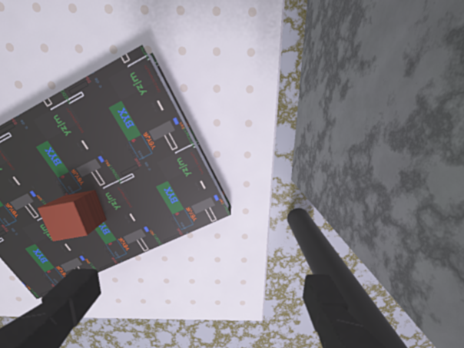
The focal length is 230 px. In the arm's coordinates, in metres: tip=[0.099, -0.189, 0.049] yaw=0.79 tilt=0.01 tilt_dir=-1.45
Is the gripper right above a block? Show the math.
Block: pixel (73, 215)
Where the gripper would land: (223, 182)
Gap right in the picture ~ -0.108 m
Gap up in the picture ~ -0.014 m
Picture right, in the arm's axes = (cos(yaw), sin(yaw)) = (cos(0.79), sin(0.79)) = (0.704, 0.710)
Picture up, in the arm's axes = (-sin(yaw), cos(yaw)) = (-0.710, 0.704)
Move = gap right * picture right + gap up * picture up = -0.108 * (0.704, 0.710) + (-0.014) * (-0.710, 0.704) = (-0.066, -0.087) m
Goal = tip + move = (0.099, -0.189) + (-0.066, -0.087) = (0.033, -0.276) m
Length of the move = sqrt((-0.066)**2 + (-0.087)**2) = 0.109 m
Lined up (within 0.02 m)? 0.109 >= 0.02, so no
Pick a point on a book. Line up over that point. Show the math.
Book: pixel (105, 154)
Where the gripper would land: (223, 182)
Gap right in the picture ~ -0.094 m
Gap up in the picture ~ 0.027 m
Picture right, in the arm's axes = (cos(yaw), sin(yaw)) = (cos(0.79), sin(0.79)) = (0.704, 0.710)
Picture up, in the arm's axes = (-sin(yaw), cos(yaw)) = (-0.710, 0.704)
Move = gap right * picture right + gap up * picture up = -0.094 * (0.704, 0.710) + 0.027 * (-0.710, 0.704) = (-0.085, -0.048) m
Goal = tip + move = (0.099, -0.189) + (-0.085, -0.048) = (0.014, -0.237) m
Length of the move = sqrt((-0.085)**2 + (-0.048)**2) = 0.098 m
Lined up already (within 0.02 m)? 0.098 >= 0.02, so no
